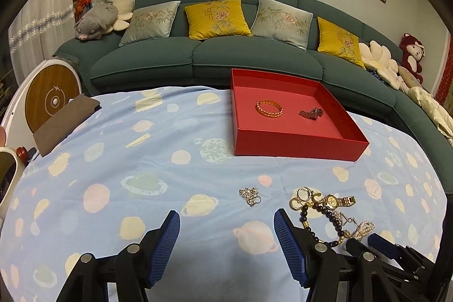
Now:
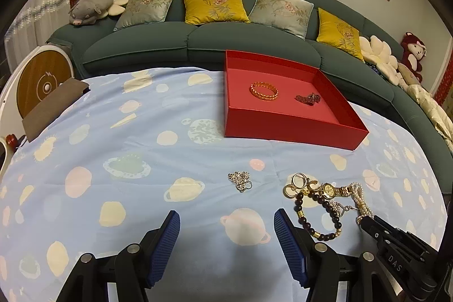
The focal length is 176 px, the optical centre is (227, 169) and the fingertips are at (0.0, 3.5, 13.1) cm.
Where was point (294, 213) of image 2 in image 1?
[299, 224]
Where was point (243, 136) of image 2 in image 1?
[251, 154]
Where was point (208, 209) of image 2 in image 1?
[221, 223]
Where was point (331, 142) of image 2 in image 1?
[333, 155]
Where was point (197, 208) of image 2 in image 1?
[210, 222]
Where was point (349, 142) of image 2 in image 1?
[351, 154]
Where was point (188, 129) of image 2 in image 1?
[200, 148]
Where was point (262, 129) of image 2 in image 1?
[269, 146]
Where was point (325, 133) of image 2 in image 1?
[327, 147]
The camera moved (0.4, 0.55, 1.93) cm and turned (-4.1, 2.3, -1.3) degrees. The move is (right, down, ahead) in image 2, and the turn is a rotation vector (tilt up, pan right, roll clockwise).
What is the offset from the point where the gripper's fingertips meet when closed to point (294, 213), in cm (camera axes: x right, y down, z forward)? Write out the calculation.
Same point in image 1: (299, 224)
Lens distortion: small
Corrected for the turn = (299, 224) rotated by (4.1, -2.3, 1.3) degrees = (288, 211)
Disparity in x = 288 - 294 = -6 px, too small to triangulate
Depth by eye ~ 18.1 cm
Right of the camera ~ 7.4 cm
Down from the camera ~ 4.9 cm
Offset = (right, down, depth) - fingertips = (7.4, 4.9, 18.1) - (0.0, 3.5, 13.1) = (7.4, 1.4, 5.0) cm
Between the fingers? no
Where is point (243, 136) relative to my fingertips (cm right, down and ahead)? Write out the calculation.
Same point in image 1: (251, 154)
Lens distortion: small
Corrected for the turn = (251, 154) rotated by (4.1, -2.3, 1.3) degrees = (244, 142)
Disparity in y = 142 - 136 = 6 px, too small to triangulate
Depth by eye ~ 23.0 cm
Right of the camera = (x - centre x) * depth / focal length = (243 - 227) * 23.0 / 176 = 2.1 cm
Down from the camera = (y - centre y) * depth / focal length = (136 - 169) * 23.0 / 176 = -4.3 cm
Offset = (right, down, depth) - fingertips = (2.1, -4.3, 23.0) - (0.0, 3.5, 13.1) = (2.1, -7.8, 9.9) cm
Between the fingers? no
